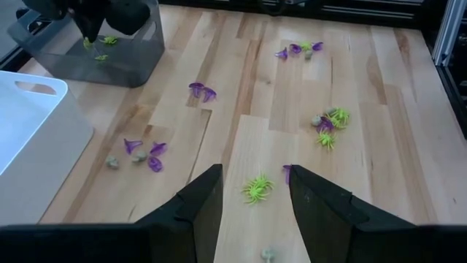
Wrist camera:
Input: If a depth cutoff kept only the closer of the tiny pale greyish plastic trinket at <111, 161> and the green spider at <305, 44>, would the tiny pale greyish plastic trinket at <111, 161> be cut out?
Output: no
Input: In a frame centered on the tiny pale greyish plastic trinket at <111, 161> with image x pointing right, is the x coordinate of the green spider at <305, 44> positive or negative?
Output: positive
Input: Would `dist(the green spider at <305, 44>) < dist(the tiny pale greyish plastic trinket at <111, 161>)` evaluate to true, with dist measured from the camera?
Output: no
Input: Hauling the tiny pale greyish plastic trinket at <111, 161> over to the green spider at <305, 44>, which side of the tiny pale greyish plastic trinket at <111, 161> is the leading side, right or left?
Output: right
